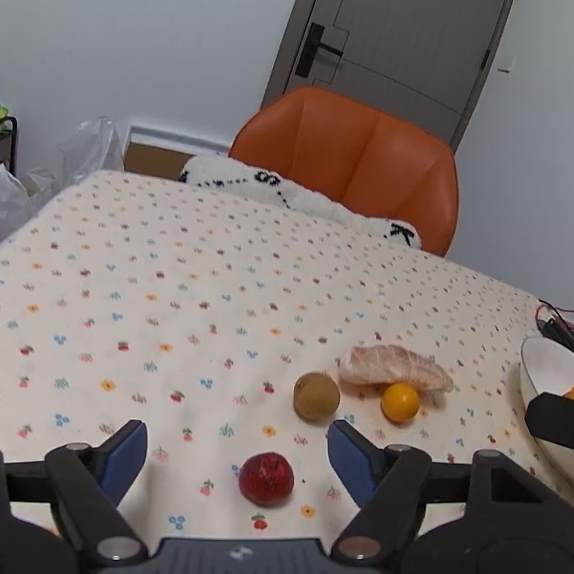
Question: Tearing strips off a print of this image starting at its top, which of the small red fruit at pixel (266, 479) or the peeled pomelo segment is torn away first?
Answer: the peeled pomelo segment

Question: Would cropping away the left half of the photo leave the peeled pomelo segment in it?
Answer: yes

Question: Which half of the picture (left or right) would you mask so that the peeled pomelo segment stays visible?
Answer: left

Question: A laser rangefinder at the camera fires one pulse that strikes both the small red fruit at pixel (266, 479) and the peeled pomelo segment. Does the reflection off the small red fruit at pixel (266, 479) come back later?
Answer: no

